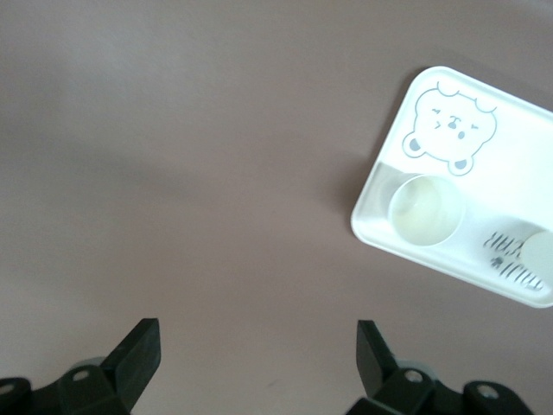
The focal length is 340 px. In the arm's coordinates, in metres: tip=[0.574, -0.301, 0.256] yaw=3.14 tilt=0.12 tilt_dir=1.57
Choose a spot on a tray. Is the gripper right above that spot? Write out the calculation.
Tray: pixel (518, 165)
Going straight down, the gripper lands at: (270, 216)
Gap right in the picture ≈ 0.304 m
Gap up in the picture ≈ 0.057 m
Picture right, in the arm's axes = (cos(yaw), sin(yaw)) = (cos(3.14), sin(3.14)) = (-1.000, 0.002)
Picture up, in the arm's axes = (-sin(yaw), cos(yaw)) = (-0.002, -1.000)
Move = gap right × picture right + gap up × picture up = 0.304 × (-1.000, 0.002) + 0.057 × (-0.002, -1.000) = (-0.304, -0.056) m
Goal = tip + move = (0.574, -0.301) + (-0.304, -0.056) = (0.270, -0.357) m
Distance to move = √((-0.304)² + (-0.056)²) = 0.309 m
Lined up (within 0.02 m)? 0.309 ≥ 0.02, so no
